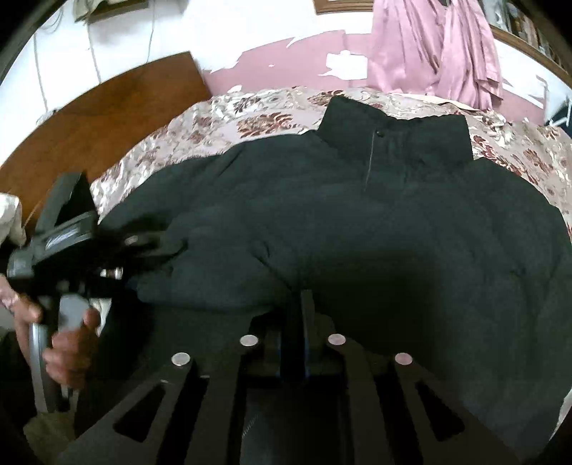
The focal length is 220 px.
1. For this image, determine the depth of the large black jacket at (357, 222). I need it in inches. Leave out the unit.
7.4
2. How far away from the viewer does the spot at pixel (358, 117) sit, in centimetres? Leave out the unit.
26.7
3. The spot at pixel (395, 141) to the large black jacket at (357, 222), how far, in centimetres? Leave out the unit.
15.2
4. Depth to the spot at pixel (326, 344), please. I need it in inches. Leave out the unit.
3.1
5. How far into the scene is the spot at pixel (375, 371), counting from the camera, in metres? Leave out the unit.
0.066
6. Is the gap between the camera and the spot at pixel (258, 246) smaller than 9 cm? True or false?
False
